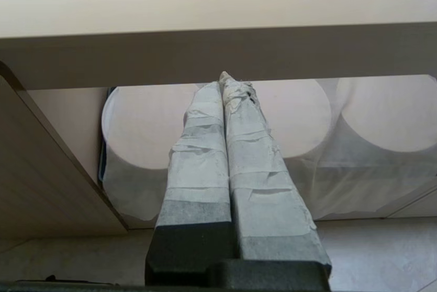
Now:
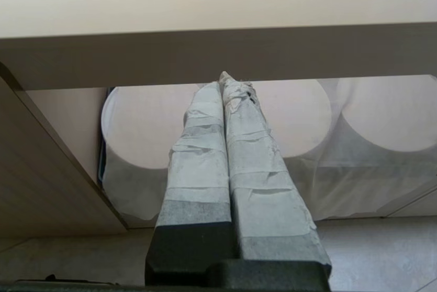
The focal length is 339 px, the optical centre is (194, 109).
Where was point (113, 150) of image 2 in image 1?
[114, 151]
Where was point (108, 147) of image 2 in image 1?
[108, 147]
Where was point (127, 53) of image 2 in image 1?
[128, 53]
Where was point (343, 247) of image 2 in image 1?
[343, 248]
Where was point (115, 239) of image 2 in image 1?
[115, 239]
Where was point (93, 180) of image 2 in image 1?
[94, 180]
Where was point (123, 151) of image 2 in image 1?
[124, 151]
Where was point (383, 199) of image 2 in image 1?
[383, 199]
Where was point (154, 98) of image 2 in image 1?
[154, 99]
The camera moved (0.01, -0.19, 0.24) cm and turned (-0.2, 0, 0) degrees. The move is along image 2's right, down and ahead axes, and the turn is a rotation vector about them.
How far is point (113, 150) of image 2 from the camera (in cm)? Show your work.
Same point in image 1: (114, 151)
Lens distortion: small
With the camera's turn undone = (114, 151) rotated by (0.2, 0, 0) degrees = (114, 150)
Disparity in x = 114 - 113 = 1 px, too small to triangulate
Depth ~ 68.2 cm
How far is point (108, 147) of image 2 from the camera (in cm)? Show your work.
Same point in image 1: (108, 147)
Lens distortion: small
With the camera's turn undone = (108, 147) rotated by (0.2, 0, 0) degrees = (108, 146)
Disparity in y = 146 - 147 = -1 px, too small to triangulate
Depth ~ 68.5 cm
